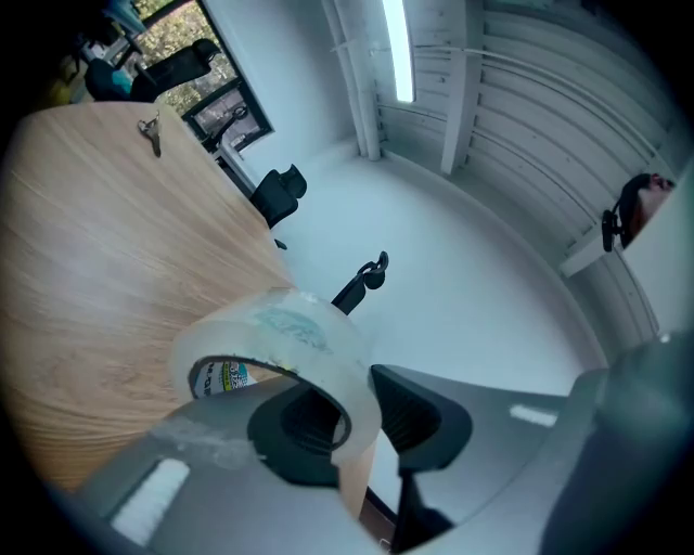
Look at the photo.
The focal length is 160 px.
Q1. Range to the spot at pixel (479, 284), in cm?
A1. Roughly 117.6 cm.

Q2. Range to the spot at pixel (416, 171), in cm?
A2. Roughly 178.5 cm.

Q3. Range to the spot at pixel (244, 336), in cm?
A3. Roughly 6.5 cm.

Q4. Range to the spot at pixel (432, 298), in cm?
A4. Roughly 123.8 cm.

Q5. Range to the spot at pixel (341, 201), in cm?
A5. Roughly 184.5 cm.

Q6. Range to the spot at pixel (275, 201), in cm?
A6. Roughly 120.4 cm.

